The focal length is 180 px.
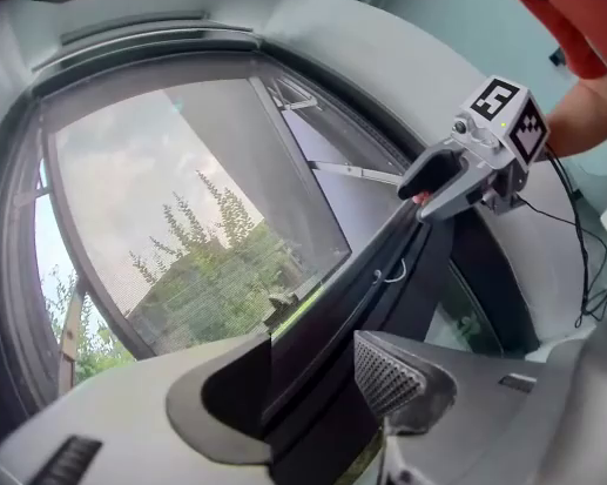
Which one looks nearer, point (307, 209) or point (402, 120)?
point (402, 120)

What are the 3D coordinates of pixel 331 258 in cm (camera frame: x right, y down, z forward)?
(10.0, 5.9, 62.1)

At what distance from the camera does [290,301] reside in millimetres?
490

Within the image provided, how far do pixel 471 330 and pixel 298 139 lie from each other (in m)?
0.90

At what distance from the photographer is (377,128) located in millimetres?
371

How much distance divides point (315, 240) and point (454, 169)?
0.47 metres

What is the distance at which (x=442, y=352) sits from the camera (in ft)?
0.20

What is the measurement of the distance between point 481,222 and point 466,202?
0.31 m

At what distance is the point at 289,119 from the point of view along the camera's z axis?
21.10 inches

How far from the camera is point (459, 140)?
0.16 m

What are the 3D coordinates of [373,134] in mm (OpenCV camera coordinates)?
(163, -258, 363)

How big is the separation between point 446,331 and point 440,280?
478 millimetres

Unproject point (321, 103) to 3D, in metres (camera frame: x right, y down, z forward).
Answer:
(0.043, -0.386, 0.419)

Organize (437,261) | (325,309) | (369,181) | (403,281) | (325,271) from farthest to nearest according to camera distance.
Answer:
(325,271) > (369,181) > (437,261) > (403,281) > (325,309)

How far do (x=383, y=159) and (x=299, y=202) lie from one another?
0.30m

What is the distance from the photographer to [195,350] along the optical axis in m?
0.07

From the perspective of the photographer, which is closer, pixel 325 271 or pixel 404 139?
pixel 404 139

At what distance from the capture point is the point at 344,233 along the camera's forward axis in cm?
64.5

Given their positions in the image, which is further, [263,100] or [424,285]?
[263,100]

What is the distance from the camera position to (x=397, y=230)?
21.2 cm

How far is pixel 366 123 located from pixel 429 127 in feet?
0.51

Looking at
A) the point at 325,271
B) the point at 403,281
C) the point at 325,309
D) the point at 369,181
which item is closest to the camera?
the point at 325,309

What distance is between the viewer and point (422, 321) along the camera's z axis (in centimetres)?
17.7
